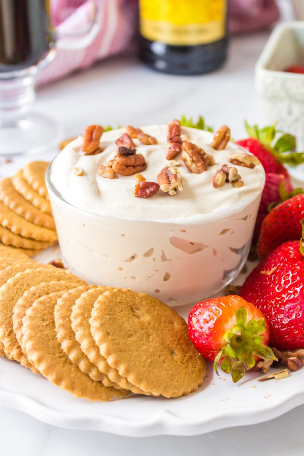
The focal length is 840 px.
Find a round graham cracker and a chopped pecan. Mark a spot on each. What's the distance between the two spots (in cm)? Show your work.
Round graham cracker: pixel (146, 343), depth ≈ 40.1 cm
Chopped pecan: pixel (129, 164), depth ≈ 43.9 cm
Offset across the image ≈ 8.9 cm
Depth offset = 43.9 - 40.1 = 3.8 cm
Straight-line distance = sqrt(offset across the image^2 + depth offset^2) = sqrt(8.9^2 + 3.8^2) = 9.7 cm
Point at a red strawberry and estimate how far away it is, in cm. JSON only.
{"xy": [230, 334], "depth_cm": 38.9}
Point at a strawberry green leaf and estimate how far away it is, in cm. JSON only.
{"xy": [243, 346], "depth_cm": 39.5}
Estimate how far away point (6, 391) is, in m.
0.39
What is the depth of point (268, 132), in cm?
54.0
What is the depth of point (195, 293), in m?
0.45
